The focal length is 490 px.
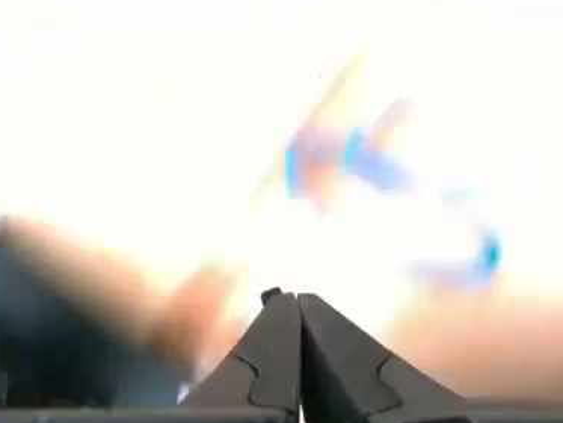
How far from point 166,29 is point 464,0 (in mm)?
90

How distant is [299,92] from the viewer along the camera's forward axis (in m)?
0.157

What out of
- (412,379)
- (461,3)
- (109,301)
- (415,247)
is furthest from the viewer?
(109,301)

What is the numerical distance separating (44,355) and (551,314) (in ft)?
0.566

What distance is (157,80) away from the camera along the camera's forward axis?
6.36 inches

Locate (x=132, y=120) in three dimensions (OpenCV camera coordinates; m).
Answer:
(-0.051, -0.031, 0.166)

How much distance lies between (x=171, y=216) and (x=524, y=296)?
12.3 cm

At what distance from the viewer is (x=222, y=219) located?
0.562ft

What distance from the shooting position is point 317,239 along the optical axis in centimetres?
16.9

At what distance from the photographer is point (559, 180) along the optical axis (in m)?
0.154

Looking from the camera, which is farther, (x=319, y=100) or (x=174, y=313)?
(x=174, y=313)

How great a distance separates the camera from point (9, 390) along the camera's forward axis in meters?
0.145

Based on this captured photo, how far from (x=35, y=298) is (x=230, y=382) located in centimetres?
13.1

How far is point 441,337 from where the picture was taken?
0.564ft

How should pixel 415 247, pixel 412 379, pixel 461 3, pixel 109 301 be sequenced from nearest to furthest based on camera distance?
pixel 412 379 < pixel 461 3 < pixel 415 247 < pixel 109 301

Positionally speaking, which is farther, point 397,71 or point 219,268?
point 219,268

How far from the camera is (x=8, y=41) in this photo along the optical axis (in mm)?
164

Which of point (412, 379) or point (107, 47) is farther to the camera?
point (107, 47)

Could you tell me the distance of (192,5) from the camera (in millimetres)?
154

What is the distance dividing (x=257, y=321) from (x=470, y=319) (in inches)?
4.20

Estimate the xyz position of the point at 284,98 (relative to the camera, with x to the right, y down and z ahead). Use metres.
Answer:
(0.001, -0.036, 0.158)

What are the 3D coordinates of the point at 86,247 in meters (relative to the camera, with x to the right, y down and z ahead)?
(-0.074, 0.013, 0.181)

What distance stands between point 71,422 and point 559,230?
0.527 ft
